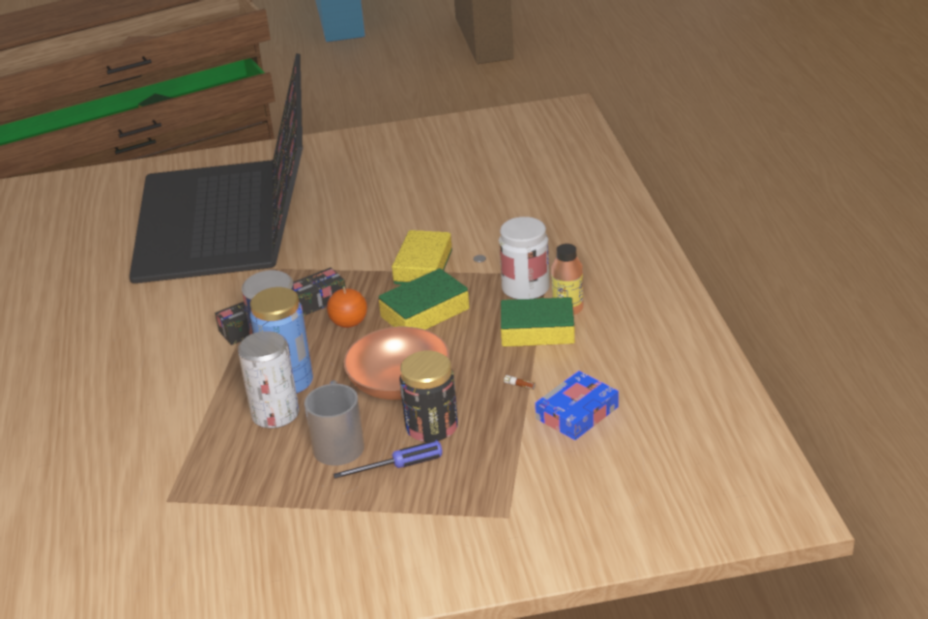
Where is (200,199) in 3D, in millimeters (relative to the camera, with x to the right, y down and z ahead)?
(-454, -189, 2389)

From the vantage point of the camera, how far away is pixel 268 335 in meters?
1.86

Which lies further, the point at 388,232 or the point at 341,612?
the point at 388,232

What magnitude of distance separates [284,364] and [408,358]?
0.17m

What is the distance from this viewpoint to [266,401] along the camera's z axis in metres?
1.86

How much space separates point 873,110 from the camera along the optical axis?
3770 mm

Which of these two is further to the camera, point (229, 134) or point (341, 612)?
point (229, 134)

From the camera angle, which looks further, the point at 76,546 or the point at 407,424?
the point at 407,424

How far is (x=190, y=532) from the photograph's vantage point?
173.5cm

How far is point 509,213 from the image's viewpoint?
7.573 feet

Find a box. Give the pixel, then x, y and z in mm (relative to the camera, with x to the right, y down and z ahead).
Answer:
(576, 404), at (150, 126, 1841)

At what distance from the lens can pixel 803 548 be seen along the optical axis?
5.395 ft

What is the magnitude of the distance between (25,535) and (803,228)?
2.13 meters

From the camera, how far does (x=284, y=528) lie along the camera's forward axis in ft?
5.67

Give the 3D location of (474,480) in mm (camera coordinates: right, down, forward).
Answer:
(13, 219, 1778)

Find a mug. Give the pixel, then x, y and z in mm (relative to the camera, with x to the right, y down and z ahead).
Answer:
[334, 424], at (-166, 147, 1779)

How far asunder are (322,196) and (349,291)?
0.39 meters

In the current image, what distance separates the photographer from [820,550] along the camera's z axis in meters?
1.65

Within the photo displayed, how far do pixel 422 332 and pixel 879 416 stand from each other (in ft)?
3.86
